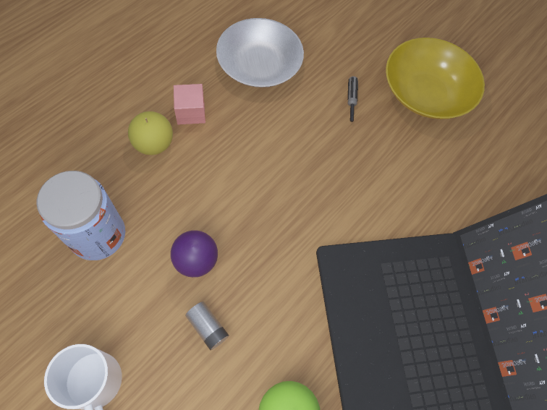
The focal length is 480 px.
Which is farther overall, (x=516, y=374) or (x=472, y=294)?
(x=472, y=294)

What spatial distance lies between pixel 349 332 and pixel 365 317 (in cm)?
3.5

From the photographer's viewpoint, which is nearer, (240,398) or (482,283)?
(240,398)

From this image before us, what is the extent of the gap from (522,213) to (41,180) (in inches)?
29.05

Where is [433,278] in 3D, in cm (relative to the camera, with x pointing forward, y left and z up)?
(73.6, -24.5, -11.3)

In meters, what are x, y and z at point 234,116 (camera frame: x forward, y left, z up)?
(0.848, 0.070, 0.158)

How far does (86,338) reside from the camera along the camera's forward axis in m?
0.681

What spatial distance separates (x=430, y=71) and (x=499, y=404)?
58.7 cm

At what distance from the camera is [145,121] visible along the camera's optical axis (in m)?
0.755

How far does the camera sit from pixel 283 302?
0.720 m

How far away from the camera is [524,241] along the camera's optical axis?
0.677 m

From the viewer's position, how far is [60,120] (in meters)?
0.821

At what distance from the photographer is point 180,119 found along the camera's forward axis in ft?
2.687

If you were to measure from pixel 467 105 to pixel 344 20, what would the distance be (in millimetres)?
296

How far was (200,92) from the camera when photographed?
2.639 ft

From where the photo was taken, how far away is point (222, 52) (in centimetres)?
87.3
